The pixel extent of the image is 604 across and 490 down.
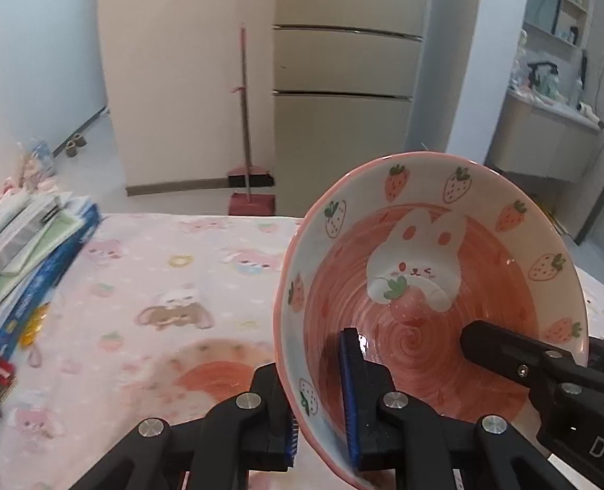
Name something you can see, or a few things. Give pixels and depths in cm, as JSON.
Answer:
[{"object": "pink bowl", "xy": [432, 289], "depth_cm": 14.1}]

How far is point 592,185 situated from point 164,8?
266.4 cm

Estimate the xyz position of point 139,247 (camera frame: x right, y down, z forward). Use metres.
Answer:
(-0.234, 0.002, 0.424)

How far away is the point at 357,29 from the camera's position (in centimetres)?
90.5

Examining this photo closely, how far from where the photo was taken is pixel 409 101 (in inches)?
42.93

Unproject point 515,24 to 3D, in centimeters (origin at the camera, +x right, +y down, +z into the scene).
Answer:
(86.2, -93.2, 88.0)

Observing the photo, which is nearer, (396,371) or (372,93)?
(396,371)

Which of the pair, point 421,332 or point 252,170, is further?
point 252,170

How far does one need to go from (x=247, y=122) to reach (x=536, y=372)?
1428 mm

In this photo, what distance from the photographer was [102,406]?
0.813 feet

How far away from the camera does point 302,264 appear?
9.7 cm

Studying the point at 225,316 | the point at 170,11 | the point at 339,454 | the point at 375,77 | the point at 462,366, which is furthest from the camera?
the point at 170,11

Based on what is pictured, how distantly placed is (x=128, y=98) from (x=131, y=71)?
0.504ft

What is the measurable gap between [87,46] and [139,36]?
2138 mm

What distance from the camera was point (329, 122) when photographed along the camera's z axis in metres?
1.14

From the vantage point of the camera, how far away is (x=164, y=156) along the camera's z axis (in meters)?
1.67

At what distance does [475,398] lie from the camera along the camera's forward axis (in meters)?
0.12

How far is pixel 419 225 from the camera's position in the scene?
13.1 cm
